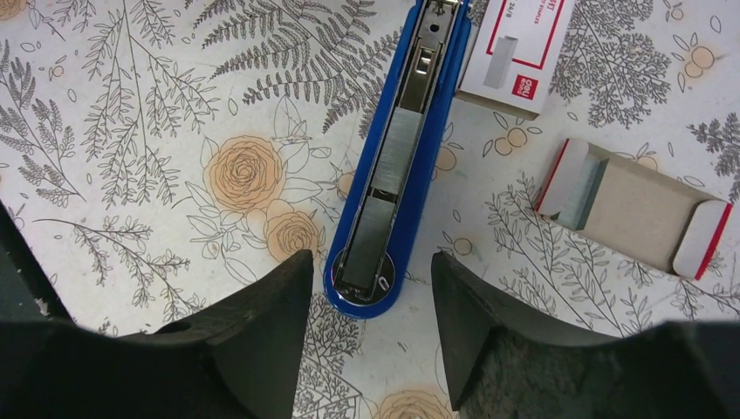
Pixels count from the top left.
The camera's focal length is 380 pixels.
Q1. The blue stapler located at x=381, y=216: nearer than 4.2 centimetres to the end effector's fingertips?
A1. Yes.

